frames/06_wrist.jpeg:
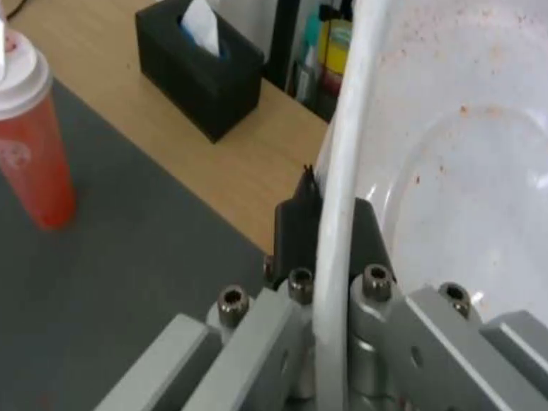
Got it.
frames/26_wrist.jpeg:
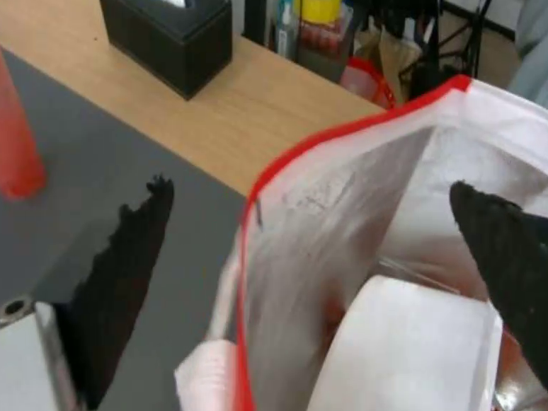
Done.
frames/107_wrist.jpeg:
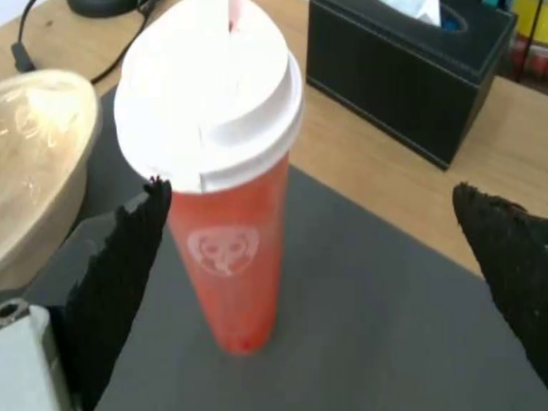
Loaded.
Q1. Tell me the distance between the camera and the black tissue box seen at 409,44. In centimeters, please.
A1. 34.3 centimeters

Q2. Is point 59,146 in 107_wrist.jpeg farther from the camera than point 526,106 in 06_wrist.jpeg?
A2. yes

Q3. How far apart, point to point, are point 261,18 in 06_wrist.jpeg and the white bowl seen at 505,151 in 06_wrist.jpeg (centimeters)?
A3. 77.2 centimeters

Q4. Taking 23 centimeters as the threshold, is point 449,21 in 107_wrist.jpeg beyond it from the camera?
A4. yes

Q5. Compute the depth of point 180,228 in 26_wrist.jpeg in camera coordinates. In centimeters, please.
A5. 48.1 centimeters

